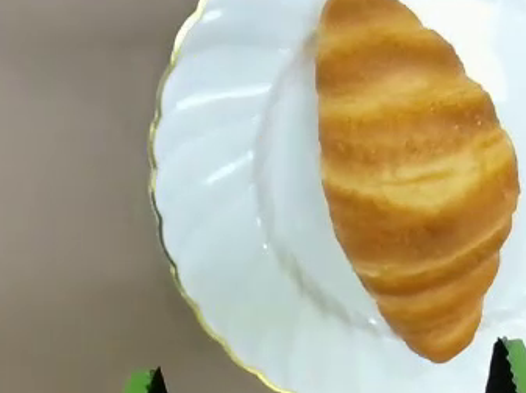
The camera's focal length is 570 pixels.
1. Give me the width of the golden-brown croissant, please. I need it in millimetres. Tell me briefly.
About 69 millimetres.
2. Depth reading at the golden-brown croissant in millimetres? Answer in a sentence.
That's 173 millimetres.
